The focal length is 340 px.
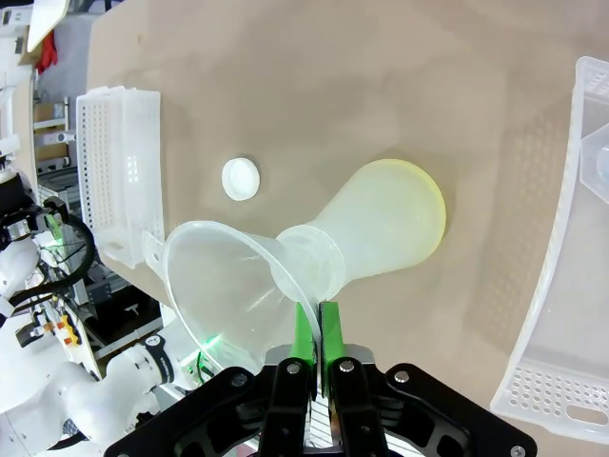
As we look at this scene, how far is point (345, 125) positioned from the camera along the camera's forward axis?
1.100ft

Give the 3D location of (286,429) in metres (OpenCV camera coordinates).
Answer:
(-0.005, 0.048, 0.076)

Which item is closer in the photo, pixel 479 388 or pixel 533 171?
pixel 533 171

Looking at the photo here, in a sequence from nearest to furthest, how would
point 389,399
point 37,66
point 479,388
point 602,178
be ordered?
point 389,399
point 602,178
point 479,388
point 37,66

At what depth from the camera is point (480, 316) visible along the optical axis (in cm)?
30.7

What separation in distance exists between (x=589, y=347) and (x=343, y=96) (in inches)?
14.11

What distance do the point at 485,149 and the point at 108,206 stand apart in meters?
0.660

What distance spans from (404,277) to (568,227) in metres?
0.172

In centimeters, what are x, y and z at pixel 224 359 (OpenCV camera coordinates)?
(-4.4, 6.7, 17.4)

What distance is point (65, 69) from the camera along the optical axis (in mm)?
2530

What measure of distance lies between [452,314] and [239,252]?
0.244 m

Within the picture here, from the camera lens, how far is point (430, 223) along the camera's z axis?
0.277m

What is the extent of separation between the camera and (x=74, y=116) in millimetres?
2534

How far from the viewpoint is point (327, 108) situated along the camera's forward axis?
0.341 metres

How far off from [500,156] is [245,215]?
309 millimetres

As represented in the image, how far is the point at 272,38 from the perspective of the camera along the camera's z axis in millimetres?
351

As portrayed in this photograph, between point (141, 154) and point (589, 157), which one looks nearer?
point (589, 157)

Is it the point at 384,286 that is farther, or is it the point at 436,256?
the point at 384,286

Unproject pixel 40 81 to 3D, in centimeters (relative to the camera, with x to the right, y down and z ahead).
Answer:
(-330.1, -190.4, 304.8)

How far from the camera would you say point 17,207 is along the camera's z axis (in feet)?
1.141

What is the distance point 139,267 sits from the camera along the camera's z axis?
2.129 feet

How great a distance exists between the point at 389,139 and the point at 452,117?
0.213 feet

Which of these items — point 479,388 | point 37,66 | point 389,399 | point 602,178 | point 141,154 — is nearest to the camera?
point 389,399
